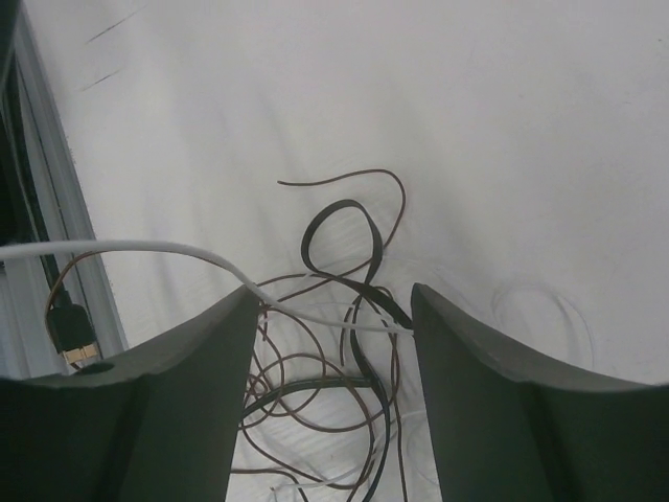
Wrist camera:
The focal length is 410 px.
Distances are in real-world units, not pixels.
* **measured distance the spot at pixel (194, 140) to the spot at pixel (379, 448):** 24.0 centimeters
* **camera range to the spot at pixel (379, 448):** 23.1 centimeters
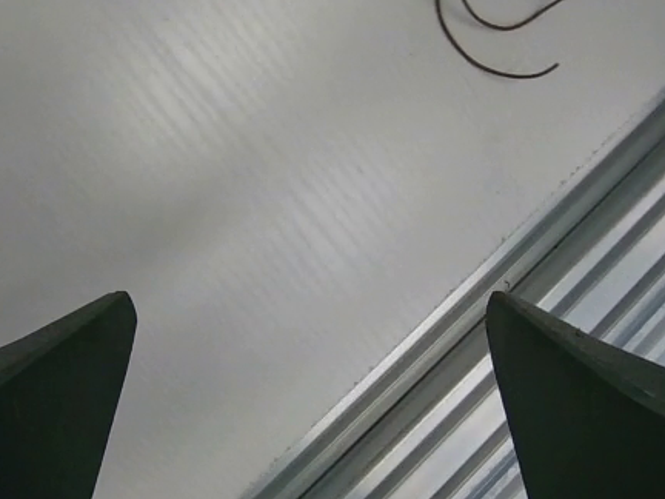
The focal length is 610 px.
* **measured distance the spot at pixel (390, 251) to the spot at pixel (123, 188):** 12.0 centimeters
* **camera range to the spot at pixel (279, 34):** 24.3 centimeters
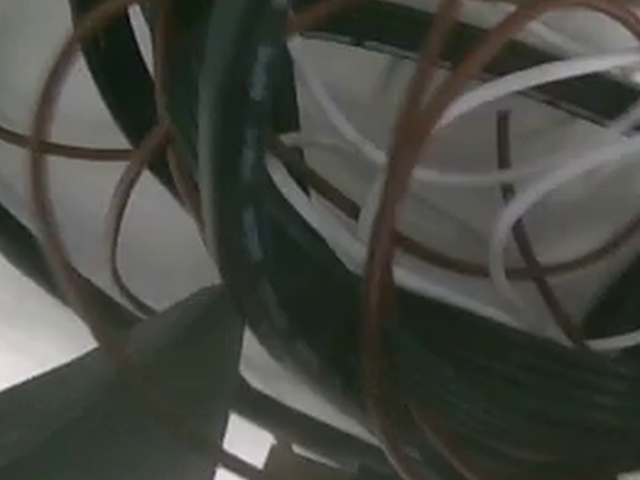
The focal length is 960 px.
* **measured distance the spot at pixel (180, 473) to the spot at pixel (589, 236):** 7.4 centimeters
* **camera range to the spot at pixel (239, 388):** 16.7 centimeters
